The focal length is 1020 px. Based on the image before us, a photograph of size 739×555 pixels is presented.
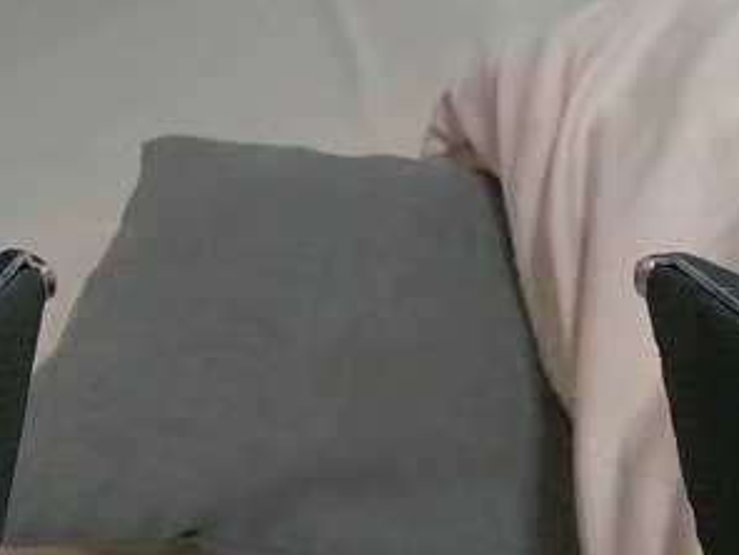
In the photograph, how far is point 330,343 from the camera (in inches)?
19.57

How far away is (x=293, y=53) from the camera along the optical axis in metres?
0.841

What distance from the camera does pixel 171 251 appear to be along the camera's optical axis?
57.6cm

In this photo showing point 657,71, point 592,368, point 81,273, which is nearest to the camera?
point 592,368

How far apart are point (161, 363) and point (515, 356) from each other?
0.584ft

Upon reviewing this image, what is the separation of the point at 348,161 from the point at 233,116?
235 millimetres

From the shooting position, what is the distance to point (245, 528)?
1.558 feet

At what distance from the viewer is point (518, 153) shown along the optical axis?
1.578 ft

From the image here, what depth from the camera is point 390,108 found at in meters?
0.779

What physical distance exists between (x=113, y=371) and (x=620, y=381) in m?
0.282

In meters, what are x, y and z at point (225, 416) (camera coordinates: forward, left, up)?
(0.488, 0.068, -0.065)

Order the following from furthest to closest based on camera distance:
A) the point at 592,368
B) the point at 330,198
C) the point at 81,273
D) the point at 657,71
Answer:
the point at 81,273
the point at 330,198
the point at 657,71
the point at 592,368

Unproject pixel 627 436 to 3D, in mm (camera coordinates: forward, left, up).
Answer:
(331, -79, -48)

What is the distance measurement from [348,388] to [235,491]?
0.068m

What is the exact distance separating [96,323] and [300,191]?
5.31 inches

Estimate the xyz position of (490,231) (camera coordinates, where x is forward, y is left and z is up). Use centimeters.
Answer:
(52.2, -6.0, 2.4)

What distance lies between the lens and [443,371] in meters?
0.476

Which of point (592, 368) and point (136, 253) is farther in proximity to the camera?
point (136, 253)

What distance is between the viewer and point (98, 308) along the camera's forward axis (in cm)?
56.5

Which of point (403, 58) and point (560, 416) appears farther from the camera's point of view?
point (403, 58)

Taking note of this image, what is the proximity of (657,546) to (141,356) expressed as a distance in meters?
0.305

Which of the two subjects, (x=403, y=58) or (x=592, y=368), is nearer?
(x=592, y=368)

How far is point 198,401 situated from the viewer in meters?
0.498
